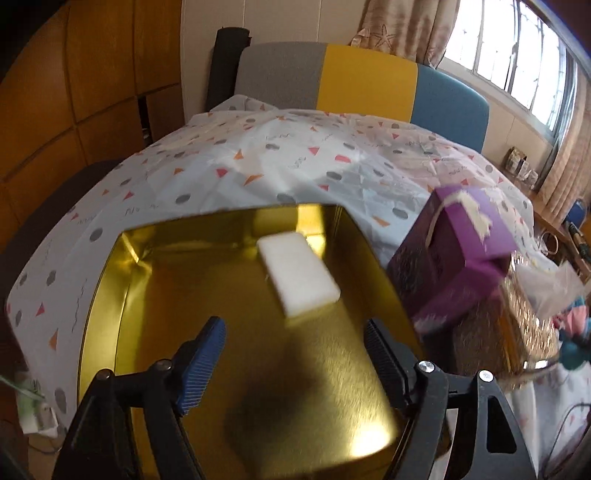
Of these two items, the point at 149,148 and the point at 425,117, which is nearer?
the point at 149,148

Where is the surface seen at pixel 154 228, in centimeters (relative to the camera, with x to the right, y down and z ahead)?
(-16.5, -3.5, 23.1)

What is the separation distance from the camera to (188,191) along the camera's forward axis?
35.5cm

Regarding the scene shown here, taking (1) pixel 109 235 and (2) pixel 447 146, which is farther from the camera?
(2) pixel 447 146

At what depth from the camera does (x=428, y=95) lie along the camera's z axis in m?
0.610

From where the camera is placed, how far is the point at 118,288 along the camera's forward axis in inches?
7.83

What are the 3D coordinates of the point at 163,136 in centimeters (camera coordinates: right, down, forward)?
(-74.3, -69.5, 100.3)

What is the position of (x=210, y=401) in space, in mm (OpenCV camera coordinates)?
(-70, 122, 155)

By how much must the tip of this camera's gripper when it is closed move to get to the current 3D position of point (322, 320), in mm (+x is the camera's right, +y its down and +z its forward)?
(28, 27, 86)

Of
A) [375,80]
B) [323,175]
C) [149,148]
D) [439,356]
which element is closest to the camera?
[439,356]

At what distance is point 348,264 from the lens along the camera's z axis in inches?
10.18

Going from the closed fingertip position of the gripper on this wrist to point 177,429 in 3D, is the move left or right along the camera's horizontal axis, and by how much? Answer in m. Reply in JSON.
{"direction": "left", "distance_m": 0.032}

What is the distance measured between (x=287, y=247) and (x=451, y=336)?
206 mm

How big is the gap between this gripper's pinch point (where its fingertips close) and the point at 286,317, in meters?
0.089

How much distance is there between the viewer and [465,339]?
166 mm

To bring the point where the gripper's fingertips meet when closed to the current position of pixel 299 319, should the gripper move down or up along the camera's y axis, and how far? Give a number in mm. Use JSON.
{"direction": "down", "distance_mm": 25}

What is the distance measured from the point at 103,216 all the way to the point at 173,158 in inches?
8.30

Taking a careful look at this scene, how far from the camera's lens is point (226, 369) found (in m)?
0.177

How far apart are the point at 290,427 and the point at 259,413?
1.08 inches

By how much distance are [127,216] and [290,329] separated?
33.3 cm

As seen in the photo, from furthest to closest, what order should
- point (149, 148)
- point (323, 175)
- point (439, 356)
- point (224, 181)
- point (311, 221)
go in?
point (149, 148) > point (323, 175) > point (224, 181) > point (311, 221) > point (439, 356)

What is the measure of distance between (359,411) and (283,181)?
33.9cm

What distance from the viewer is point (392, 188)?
0.408 metres

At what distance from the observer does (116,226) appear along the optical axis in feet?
0.972

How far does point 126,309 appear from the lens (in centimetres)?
20.3

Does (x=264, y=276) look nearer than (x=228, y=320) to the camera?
No

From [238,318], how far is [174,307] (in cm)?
7.3
